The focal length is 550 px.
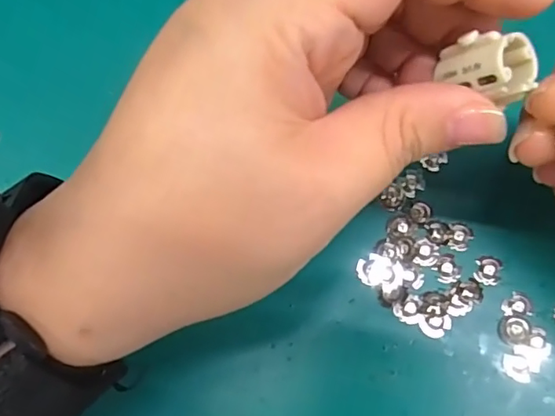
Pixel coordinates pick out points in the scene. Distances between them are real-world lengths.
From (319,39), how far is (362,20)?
1.2cm

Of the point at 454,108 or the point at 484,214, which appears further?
the point at 484,214

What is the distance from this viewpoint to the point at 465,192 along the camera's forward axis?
206 millimetres

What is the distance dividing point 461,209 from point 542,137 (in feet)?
0.226

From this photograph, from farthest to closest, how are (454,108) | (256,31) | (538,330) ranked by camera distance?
(538,330)
(454,108)
(256,31)

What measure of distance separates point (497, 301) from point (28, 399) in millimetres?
148

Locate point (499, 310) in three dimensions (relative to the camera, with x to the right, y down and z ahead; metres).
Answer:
(0.078, 0.036, 0.190)

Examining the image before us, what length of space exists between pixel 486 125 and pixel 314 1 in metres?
0.054

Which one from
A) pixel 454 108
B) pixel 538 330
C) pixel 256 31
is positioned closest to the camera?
pixel 256 31

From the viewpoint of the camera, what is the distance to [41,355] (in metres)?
0.127

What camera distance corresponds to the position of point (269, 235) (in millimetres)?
116

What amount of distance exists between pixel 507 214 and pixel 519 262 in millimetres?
18

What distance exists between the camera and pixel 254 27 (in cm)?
11.0

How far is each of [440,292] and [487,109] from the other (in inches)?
3.25

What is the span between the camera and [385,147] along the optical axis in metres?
0.130

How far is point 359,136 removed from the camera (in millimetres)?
127

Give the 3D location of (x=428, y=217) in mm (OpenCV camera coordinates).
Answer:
(56, 3, 202)

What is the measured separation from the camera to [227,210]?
0.114 metres

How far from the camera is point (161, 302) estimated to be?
0.398 feet

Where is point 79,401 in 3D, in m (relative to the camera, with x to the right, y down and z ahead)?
(-0.049, 0.048, 0.141)

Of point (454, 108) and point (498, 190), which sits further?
point (498, 190)

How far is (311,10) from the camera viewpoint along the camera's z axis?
0.361 ft
